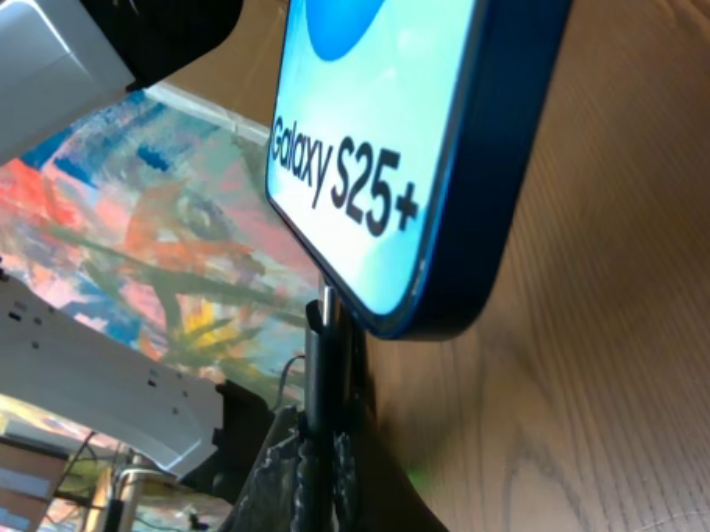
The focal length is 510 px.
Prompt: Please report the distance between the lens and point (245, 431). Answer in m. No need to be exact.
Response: 0.42 m.

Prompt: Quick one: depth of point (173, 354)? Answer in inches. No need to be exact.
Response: 54 in.

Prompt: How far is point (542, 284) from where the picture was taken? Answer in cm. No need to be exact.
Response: 37 cm.

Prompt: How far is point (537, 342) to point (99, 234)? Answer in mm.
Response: 944 mm.

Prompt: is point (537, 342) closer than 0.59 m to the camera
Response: Yep.

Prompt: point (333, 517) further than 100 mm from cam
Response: Nope.

